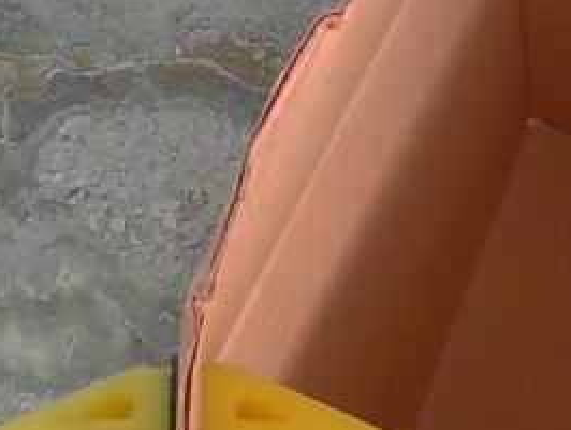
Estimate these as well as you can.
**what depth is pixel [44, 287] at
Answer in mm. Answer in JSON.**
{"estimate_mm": 197}

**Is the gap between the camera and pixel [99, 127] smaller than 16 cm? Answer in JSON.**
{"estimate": false}

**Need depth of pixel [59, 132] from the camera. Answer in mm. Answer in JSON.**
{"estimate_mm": 210}

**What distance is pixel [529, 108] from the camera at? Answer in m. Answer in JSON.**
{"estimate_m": 0.235}

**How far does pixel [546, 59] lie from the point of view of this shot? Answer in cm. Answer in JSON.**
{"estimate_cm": 21.7}

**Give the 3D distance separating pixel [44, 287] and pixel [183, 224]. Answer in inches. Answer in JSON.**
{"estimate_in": 1.5}

